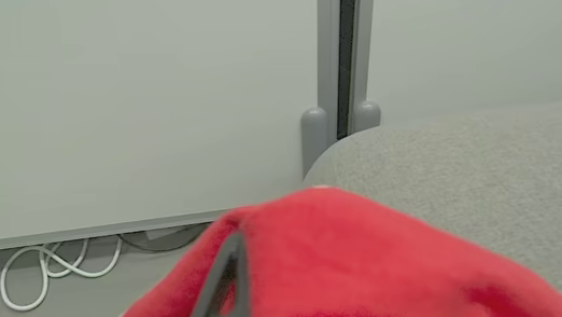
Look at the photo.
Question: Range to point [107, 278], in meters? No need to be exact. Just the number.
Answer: 0.83

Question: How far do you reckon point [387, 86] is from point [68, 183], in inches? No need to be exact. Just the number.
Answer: 19

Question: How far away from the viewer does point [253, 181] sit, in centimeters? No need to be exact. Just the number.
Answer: 83

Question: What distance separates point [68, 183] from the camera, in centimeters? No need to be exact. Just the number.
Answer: 78

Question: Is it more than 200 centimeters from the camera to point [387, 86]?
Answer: No

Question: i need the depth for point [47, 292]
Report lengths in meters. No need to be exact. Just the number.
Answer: 0.81

